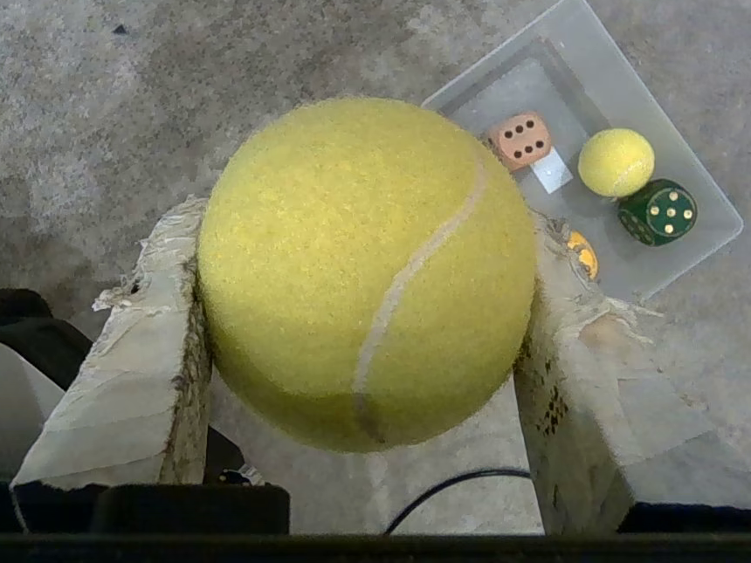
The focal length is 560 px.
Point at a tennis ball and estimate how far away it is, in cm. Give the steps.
Position in the image: (618, 158)
Edge pixels: (616, 128), (616, 196)
Size in the image = 196 - 128 = 68 px
Actual size ≈ 6.5 cm
Distance = focal length * actual size / size in the image = 560 * 6.5 / 68 = 53.5 cm
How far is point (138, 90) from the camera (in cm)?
59.7
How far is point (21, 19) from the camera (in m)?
0.599
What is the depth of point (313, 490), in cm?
61.5
